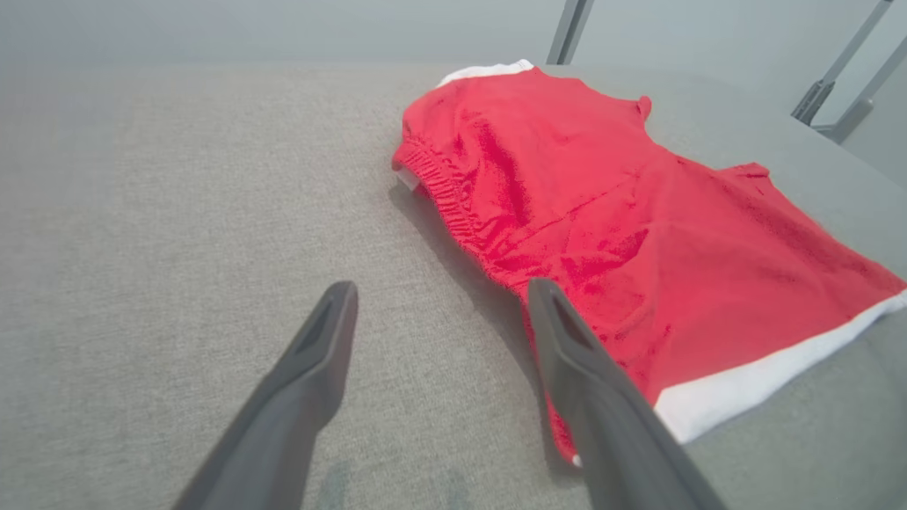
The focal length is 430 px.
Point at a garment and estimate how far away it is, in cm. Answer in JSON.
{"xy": [719, 291], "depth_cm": 25.6}
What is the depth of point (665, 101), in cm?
47.4
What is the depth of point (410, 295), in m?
0.22
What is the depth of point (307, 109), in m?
0.32
